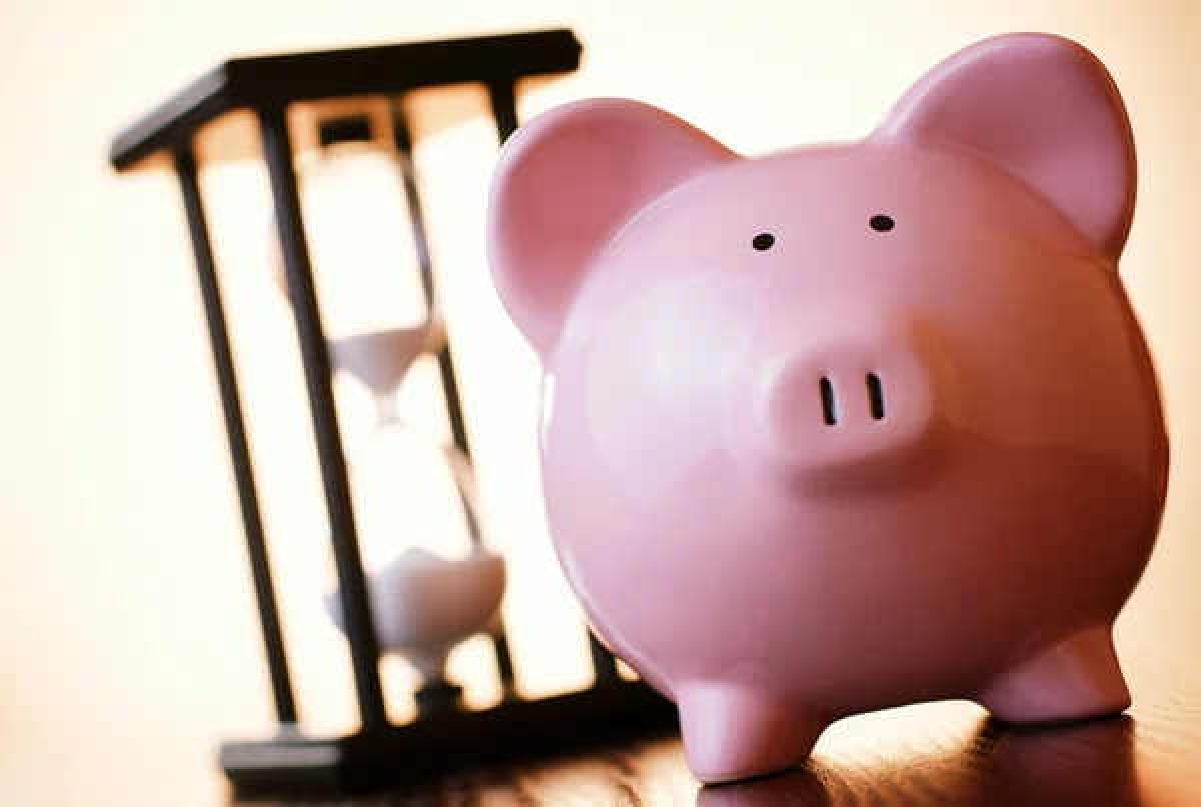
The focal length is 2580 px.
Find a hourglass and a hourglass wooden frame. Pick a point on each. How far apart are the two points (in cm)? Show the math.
Hourglass: at (377, 423), depth ~ 53.6 cm
Hourglass wooden frame: at (273, 133), depth ~ 50.3 cm
Difference in the image plane ~ 5.9 cm
Depth difference = 53.6 - 50.3 = 3.3 cm
Straight-line distance = sqrt(difference in the image plane**2 + depth difference**2) = sqrt(5.9**2 + 3.3**2) = 6.8 cm
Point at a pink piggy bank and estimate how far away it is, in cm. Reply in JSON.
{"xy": [843, 401], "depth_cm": 41.0}
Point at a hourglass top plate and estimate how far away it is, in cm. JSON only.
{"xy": [327, 85], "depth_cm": 50.2}
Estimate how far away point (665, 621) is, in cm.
43.5
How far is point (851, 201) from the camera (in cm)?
43.2
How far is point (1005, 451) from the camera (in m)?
0.419
